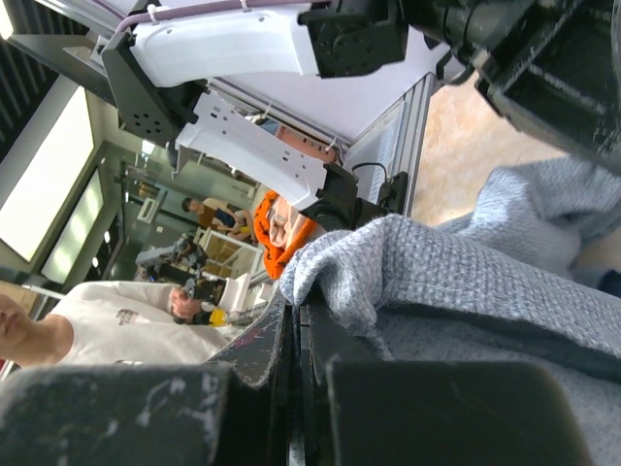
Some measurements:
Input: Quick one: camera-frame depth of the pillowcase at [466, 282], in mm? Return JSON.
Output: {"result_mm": 127}
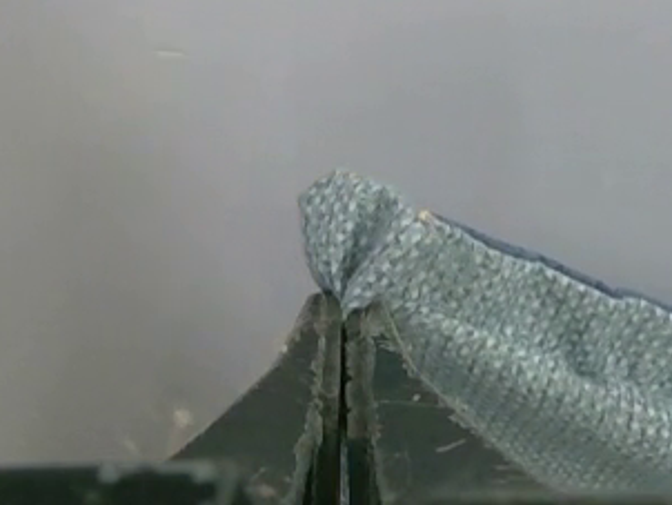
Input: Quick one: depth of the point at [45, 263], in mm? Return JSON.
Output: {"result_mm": 292}
